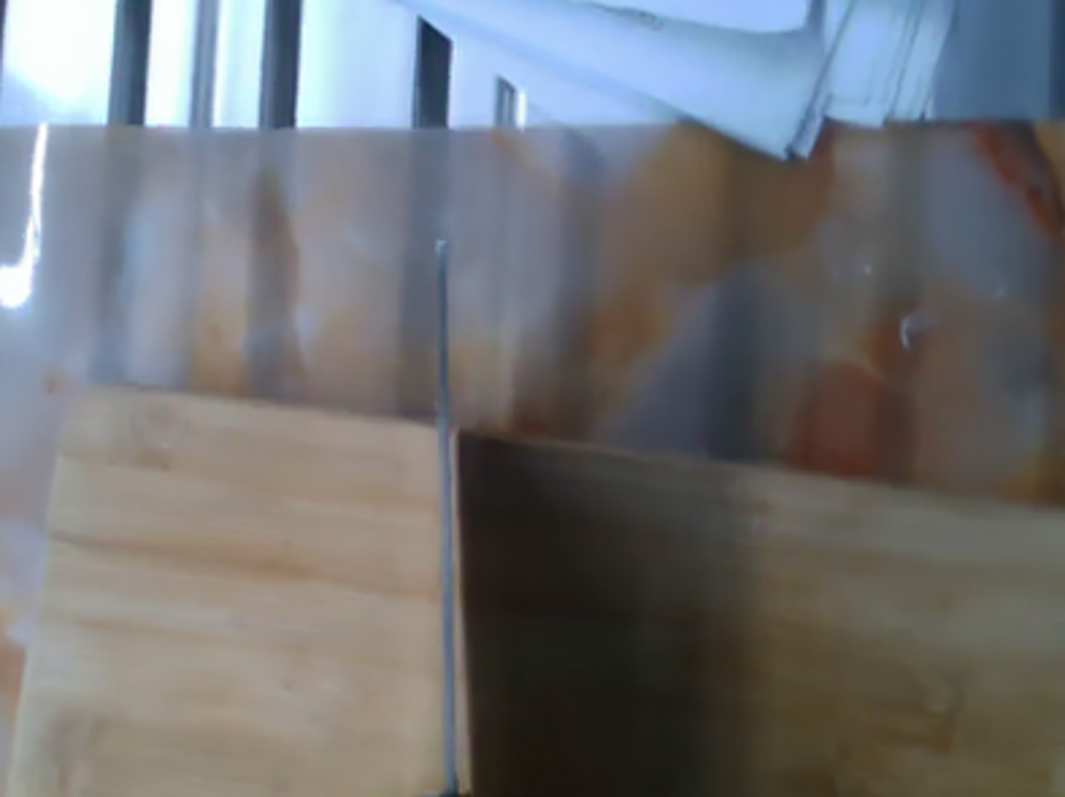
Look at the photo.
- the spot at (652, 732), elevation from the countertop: 0.6 in.
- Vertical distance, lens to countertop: 12.0 in.
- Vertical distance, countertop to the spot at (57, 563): 0.7 in.
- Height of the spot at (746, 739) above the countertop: 0.6 in.
